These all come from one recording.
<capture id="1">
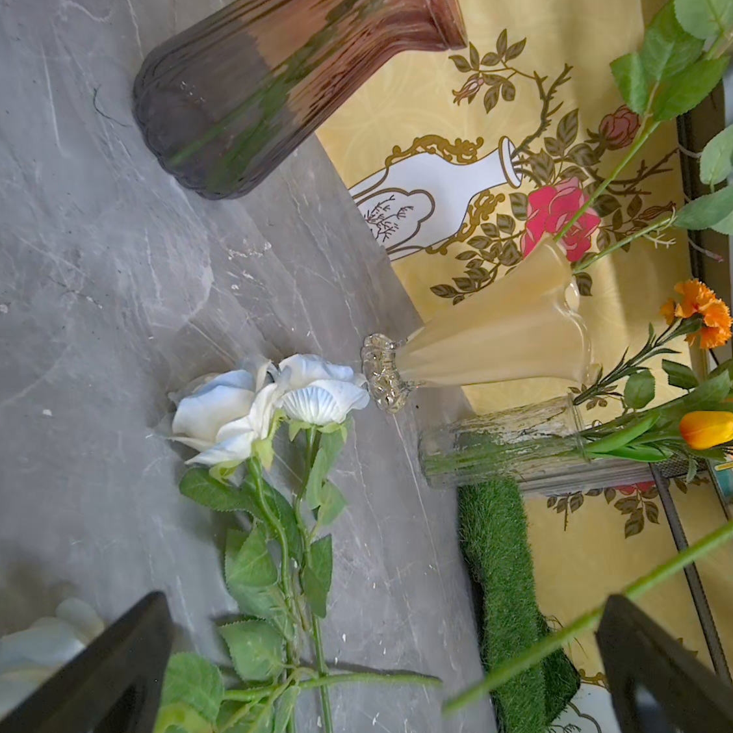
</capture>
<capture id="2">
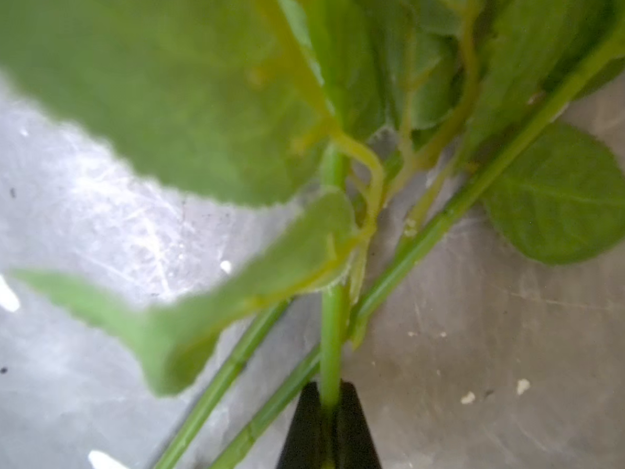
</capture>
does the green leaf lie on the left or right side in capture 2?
right
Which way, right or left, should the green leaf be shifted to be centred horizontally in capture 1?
right
